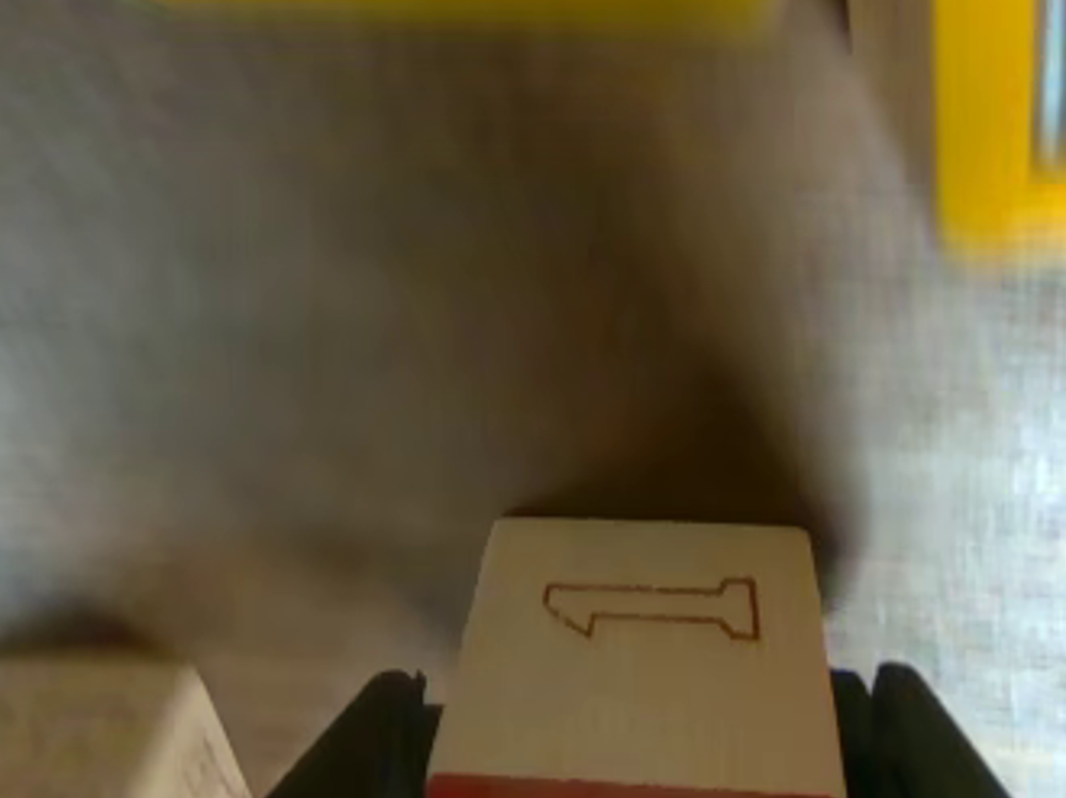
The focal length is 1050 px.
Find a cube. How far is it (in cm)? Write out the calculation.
Pixel: (634, 789)
Edge pixels: (440, 726), (835, 726)
Size in pixels = 835 − 440 = 395 px
Real size ≈ 2.9 cm
Depth = focal length × real size / size in pixels = 1050 × 2.9 / 395 = 7.7 cm
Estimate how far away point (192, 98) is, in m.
0.081
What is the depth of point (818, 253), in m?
0.083
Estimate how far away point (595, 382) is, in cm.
9.2
